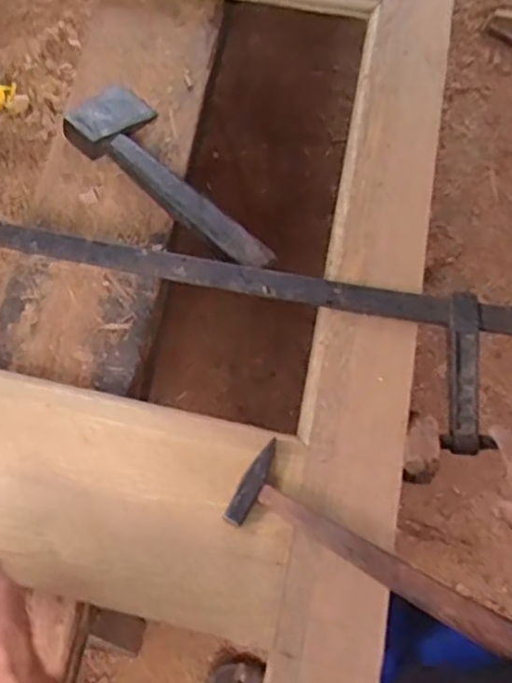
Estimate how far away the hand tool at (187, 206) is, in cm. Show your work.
Edge pixels: (73, 107), (275, 259)
Actual size across the line of sight ≈ 30.8 cm
Apparent size = √((275 - 73)² + (259 - 107)²) = 253 px
Focal length ≈ 680 px
Depth = focal length · actual size / apparent size = 680 · 30.8 / 253 = 82.8 cm
